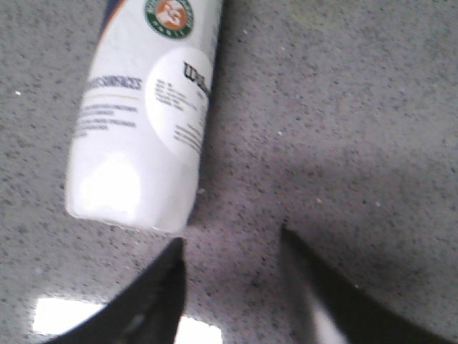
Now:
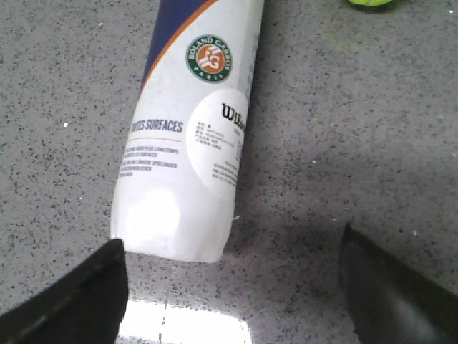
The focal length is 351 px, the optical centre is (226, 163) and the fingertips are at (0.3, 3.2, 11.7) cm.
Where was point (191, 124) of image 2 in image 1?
[150, 81]
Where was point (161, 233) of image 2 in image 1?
[118, 197]
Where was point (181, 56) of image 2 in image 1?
[139, 9]
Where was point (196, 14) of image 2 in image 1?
out of view
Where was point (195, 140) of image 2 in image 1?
[154, 99]
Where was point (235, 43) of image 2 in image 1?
[196, 1]
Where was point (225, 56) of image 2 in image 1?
[186, 13]
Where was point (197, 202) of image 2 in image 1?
[158, 164]
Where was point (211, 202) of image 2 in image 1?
[172, 165]
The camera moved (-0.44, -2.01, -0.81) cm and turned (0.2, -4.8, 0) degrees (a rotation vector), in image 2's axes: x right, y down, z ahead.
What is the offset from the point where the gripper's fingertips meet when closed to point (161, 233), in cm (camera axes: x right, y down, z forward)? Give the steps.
Match in image 1: (118, 197)
Lens distortion: small
Without the rotation = (118, 197) rotated by (-0.2, 4.8, 0) degrees = (149, 197)
Shift in y = 197 − 233 = -36 px
Pixels from centre = 197 − 163 = 34 px
Depth = (focal length × move down − pixels from centre × move ahead) ÷ shift = (351 × (-2.01) − 34 × (-0.81)) ÷ (-36) = (-705.51 − (-27.54)) ÷ (-36) = -677.97 ÷ (-36) = 18.8 cm
Right of the camera = (x − centre x) × depth ÷ focal length = (161 − 226) × 18.8 ÷ 351 = -3.5 cm
Down from the camera = (y − centre y) × depth ÷ focal length = (233 − 163) × 18.8 ÷ 351 = 3.7 cm
Offset = (right, down, depth) − fingertips = (-3.5, 3.7, 18.8) − (0.3, 3.2, 11.7) = (-3.8, 0.5, 7.1) cm
Between the fingers? no
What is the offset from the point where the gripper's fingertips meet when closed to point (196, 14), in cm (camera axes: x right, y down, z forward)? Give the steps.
Match in image 1: out of view, so can't triangulate
Depth ≈ 21.8 cm
Right of the camera = (x − centre x) × depth ÷ focal length = (196 − 226) × 21.8 ÷ 351 = -1.9 cm
Down from the camera = (y − centre y) × depth ÷ focal length = (14 − 163) × 21.8 ÷ 351 = -9.3 cm
Offset = (right, down, depth) − fingertips = (-1.9, -9.3, 21.8) − (0.3, 3.2, 11.7) = (-2.2, -12.5, 10.1) cm
Between the fingers? no
